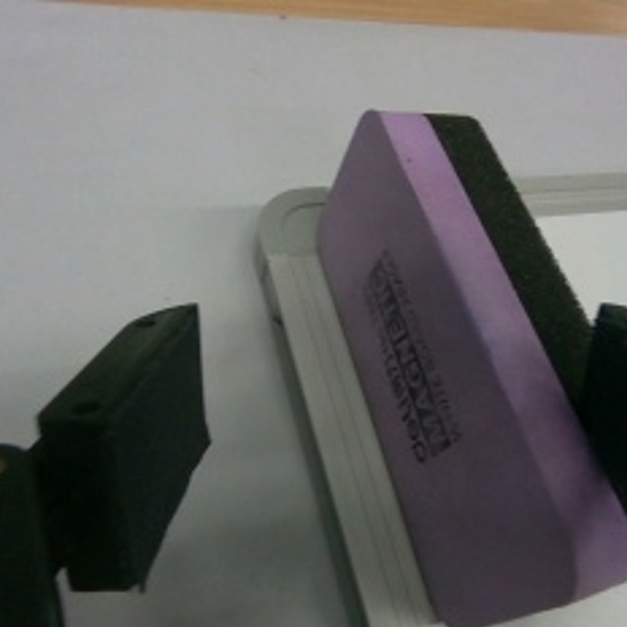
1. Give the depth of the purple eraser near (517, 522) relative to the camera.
about 9.8 cm
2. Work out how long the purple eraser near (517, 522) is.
about 10.1 cm
